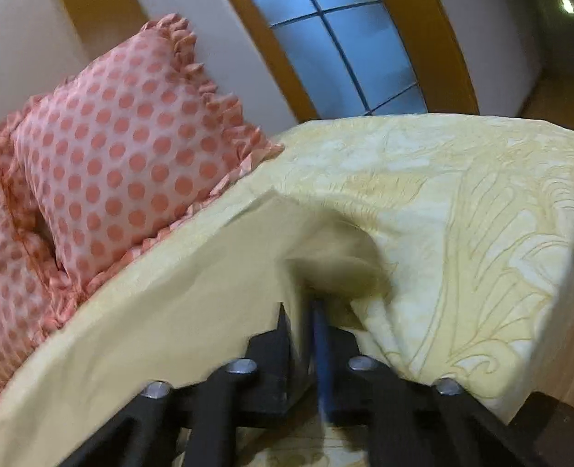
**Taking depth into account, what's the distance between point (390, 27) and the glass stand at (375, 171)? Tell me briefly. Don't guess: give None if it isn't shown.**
None

**Point to the yellow patterned sheet, then give the depth in inches. Don't guess: give None if it isn't shown.**
(486, 225), 4.5 inches

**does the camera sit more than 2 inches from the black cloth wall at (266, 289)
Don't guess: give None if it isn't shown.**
None

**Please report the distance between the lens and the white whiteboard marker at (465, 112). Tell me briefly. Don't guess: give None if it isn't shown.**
None

